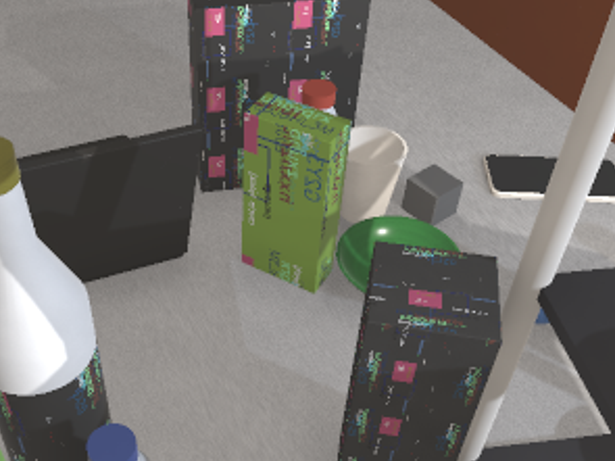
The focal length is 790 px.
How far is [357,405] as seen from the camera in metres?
0.488

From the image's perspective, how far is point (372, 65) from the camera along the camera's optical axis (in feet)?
3.443

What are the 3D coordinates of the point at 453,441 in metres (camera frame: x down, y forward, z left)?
(0.132, 0.499, -0.090)

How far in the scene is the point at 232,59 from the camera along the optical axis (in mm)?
740

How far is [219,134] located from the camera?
0.792m

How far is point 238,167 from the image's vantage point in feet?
2.711

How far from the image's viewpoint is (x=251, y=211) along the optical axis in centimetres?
71.4

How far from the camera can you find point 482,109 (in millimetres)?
987

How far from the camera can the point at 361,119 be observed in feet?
3.136

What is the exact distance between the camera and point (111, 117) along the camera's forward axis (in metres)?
0.930
